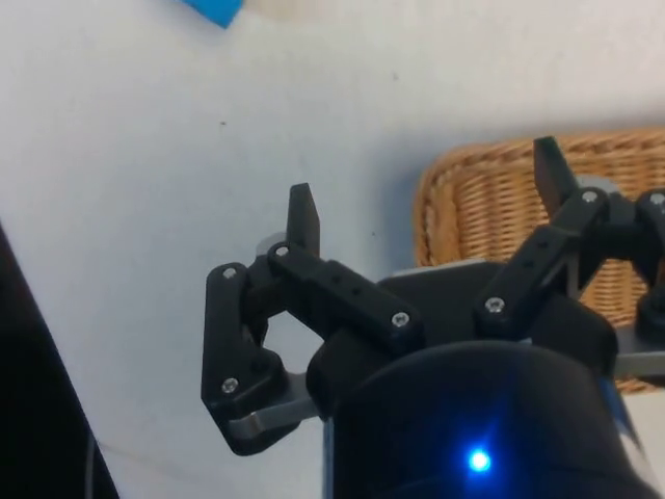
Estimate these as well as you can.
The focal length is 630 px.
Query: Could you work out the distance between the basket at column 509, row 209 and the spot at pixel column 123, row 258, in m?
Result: They're about 0.281 metres apart.
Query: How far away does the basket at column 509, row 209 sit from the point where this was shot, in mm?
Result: I'd say 418 millimetres.
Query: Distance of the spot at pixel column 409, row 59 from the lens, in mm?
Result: 381 millimetres or so.
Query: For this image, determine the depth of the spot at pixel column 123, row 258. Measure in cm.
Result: 47.3 centimetres.
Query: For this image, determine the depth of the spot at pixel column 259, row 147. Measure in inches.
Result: Around 16.4 inches.
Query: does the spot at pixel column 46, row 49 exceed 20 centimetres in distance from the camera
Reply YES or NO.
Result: YES
